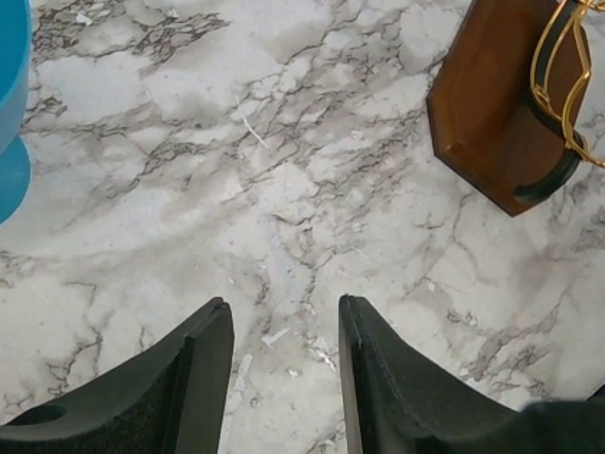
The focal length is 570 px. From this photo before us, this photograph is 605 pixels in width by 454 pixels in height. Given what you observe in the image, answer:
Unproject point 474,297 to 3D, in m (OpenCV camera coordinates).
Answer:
(0.131, 0.054, 0.428)

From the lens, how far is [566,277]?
47.5cm

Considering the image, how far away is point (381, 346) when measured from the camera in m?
0.103

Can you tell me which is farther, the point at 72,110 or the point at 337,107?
the point at 337,107

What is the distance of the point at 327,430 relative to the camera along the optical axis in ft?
1.172

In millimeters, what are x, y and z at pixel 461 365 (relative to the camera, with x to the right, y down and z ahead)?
(117, 102, 411)

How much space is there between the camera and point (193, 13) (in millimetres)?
369

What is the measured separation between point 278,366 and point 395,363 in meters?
0.266

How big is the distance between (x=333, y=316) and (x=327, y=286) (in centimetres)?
2.0

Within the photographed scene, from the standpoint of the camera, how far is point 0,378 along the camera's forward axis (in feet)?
0.939

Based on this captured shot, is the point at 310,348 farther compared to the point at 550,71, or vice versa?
the point at 550,71

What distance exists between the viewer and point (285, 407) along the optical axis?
348 mm

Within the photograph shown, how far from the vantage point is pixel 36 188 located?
1.016ft

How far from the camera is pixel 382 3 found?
0.440 metres

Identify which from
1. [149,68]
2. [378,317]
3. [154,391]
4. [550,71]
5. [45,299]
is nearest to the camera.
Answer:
[154,391]

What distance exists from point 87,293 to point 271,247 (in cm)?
11.4

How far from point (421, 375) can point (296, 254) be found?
0.922 feet

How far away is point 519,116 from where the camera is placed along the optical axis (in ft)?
1.525

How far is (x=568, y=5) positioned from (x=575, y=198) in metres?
0.165

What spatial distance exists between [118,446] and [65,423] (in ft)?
0.041

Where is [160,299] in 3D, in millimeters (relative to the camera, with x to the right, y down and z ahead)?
(-82, 42, 327)

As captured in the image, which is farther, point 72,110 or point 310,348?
point 310,348

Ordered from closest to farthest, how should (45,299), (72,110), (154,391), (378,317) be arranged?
1. (154,391)
2. (378,317)
3. (45,299)
4. (72,110)
